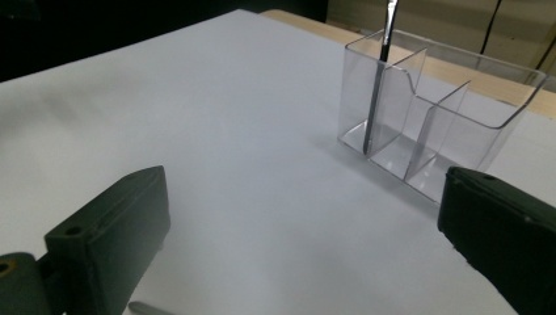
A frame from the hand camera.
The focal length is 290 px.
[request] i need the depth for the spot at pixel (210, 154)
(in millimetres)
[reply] About 300 mm from the camera.
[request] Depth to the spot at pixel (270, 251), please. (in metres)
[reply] Maybe 0.217 m.
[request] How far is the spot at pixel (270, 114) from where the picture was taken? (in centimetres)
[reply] Around 34.3 cm.
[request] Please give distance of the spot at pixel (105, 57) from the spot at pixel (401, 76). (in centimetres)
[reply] 50.5 cm or so.
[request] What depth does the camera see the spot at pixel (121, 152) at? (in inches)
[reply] About 12.2 in from the camera.
